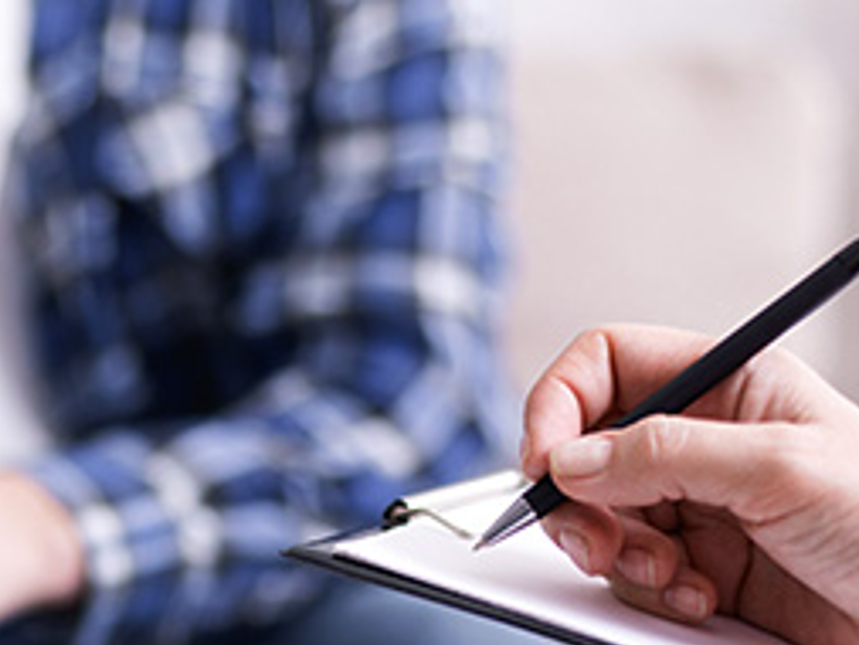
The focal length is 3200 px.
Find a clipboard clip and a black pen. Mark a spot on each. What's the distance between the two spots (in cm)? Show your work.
Clipboard clip: at (456, 500), depth ≈ 95.2 cm
Black pen: at (714, 364), depth ≈ 91.9 cm
Offset in the image plane ≈ 8.1 cm
Depth offset = 95.2 - 91.9 = 3.3 cm
Total distance = sqrt(offset in the image plane^2 + depth offset^2) = sqrt(8.1^2 + 3.3^2) = 8.7 cm
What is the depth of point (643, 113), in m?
1.850
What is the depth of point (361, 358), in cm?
149.1
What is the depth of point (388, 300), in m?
1.491
